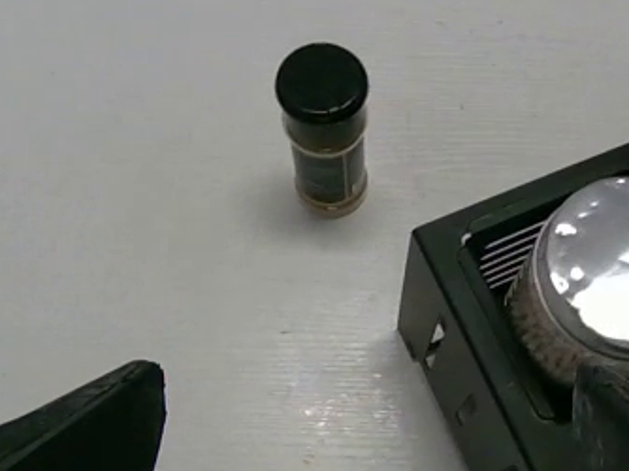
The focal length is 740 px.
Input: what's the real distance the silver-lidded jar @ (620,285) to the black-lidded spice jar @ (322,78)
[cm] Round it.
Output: 17 cm
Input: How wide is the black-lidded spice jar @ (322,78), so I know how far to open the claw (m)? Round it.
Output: 0.04 m
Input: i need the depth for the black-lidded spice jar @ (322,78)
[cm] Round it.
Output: 32 cm
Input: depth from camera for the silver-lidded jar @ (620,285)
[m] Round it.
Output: 0.22 m
